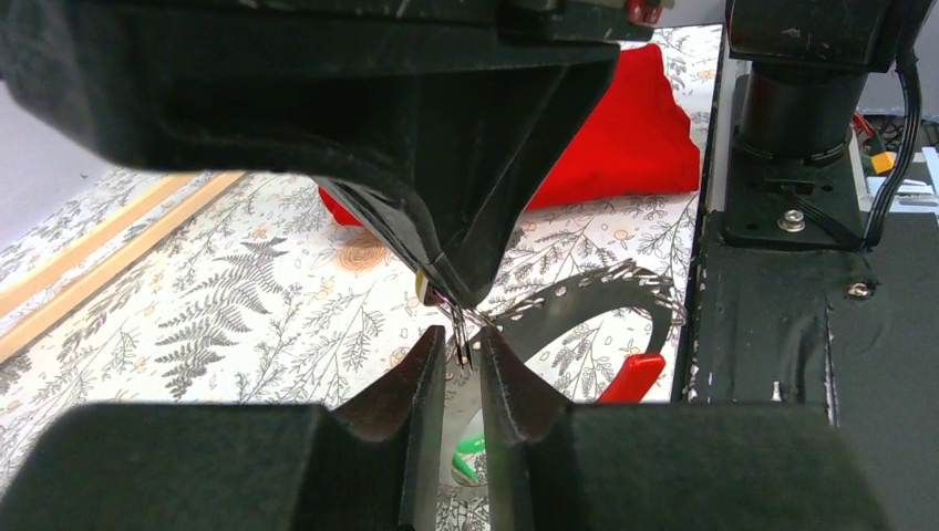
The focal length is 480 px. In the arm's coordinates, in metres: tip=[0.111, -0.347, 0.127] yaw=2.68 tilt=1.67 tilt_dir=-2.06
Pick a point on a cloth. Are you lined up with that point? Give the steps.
Cloth: at (630, 154)
Going straight down, the gripper lands at: (521, 476)
Offset right in the image ≈ 0.097 m
Offset up in the image ≈ 0.193 m
Image right, in the arm's axes = (cos(yaw), sin(yaw)) = (cos(2.68), sin(2.68)) = (-0.895, 0.445)
Image up, in the arm's axes = (-sin(yaw), cos(yaw)) = (-0.445, -0.895)
Move = offset right · image right + offset up · image up = 0.097 · (-0.895, 0.445) + 0.193 · (-0.445, -0.895) = (-0.173, -0.130) m
Goal = tip + move = (0.111, -0.347) + (-0.173, -0.130) = (-0.062, -0.477) m
Length of the move = √((-0.173)² + (-0.130)²) = 0.216 m
Lined up (within 0.02 m)? 0.216 ≥ 0.02, so no
